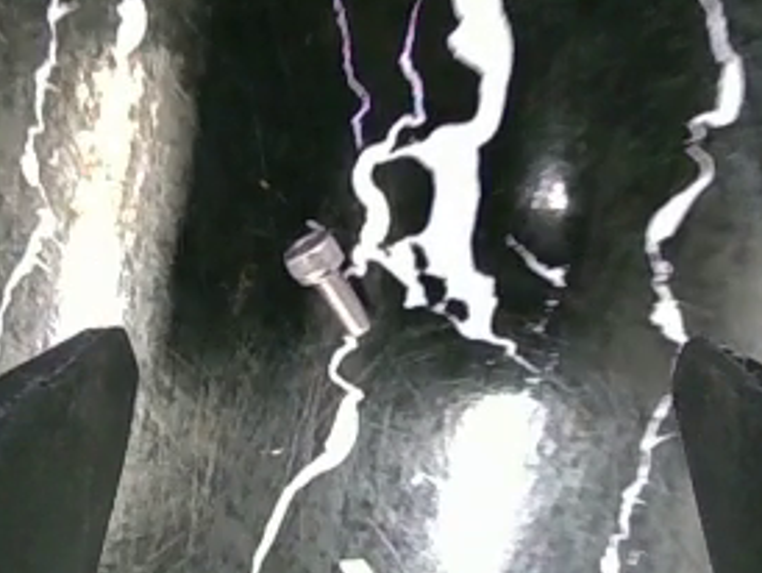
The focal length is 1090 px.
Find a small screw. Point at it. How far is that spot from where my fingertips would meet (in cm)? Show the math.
Where the fingertips would meet: at (404, 371), depth: about 14.9 cm
Small screw: at (312, 260), depth: about 16.5 cm
Forward = object depth - fingertip depth = 16.5 - 14.9 = 1.6 cm
Right of the fingertips: about -1.4 cm
Down from the fingertips: about -1.5 cm
Total distance = sqrt(forward^2 + right^2 + down^2) = sqrt(1.6^2 + (-1.4)^2 + (-1.5)^2) = 2.6 cm
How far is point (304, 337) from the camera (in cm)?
17.3
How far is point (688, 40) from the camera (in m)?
0.162
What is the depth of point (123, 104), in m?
0.164
